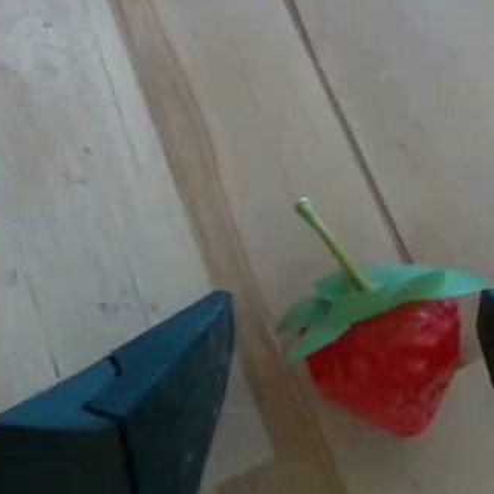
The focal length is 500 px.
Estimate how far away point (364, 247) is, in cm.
11.8
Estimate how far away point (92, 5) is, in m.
0.12
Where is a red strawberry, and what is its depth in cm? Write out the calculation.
Position in the image: (387, 361)
Edges: (327, 397), (387, 265)
Size in the image = sqrt((387 - 327)**2 + (397 - 265)**2) = 145 px
Real size ~ 3.0 cm
Depth = focal length * real size / size in the image = 500 * 3.0 / 145 = 10.3 cm
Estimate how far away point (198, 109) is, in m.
0.12
